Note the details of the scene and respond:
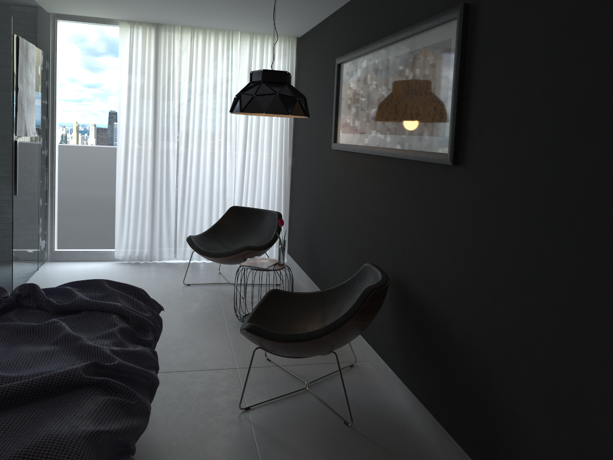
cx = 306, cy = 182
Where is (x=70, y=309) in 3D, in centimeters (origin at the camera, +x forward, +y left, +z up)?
(241, 108, -58)

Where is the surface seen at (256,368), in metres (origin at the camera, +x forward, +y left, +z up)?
(3.24, 0.31, -1.14)

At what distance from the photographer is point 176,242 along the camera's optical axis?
568 cm

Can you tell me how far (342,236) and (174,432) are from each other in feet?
6.41

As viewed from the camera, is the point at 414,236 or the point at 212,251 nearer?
the point at 414,236

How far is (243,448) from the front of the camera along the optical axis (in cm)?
241

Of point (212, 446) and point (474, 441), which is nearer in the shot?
point (474, 441)

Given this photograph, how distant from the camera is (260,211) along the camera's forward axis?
523 centimetres

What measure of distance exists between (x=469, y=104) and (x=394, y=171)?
86 cm

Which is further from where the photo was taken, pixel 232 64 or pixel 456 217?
pixel 232 64

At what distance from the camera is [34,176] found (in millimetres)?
4863

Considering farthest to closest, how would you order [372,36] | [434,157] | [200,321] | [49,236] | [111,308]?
[49,236] > [200,321] > [372,36] > [434,157] > [111,308]

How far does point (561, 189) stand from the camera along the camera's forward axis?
1.78 meters

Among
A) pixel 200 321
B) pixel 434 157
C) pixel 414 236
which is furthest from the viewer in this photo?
pixel 200 321

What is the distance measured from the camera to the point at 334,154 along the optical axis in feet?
14.2

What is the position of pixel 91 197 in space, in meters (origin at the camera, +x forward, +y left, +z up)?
(5.55, 2.25, -0.16)

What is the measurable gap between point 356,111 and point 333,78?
72 centimetres

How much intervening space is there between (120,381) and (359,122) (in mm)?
2365

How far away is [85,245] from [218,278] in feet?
5.14

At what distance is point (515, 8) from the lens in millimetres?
2051

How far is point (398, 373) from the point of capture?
2998 millimetres

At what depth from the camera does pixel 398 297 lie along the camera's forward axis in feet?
9.91

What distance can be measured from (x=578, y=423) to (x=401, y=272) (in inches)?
54.3
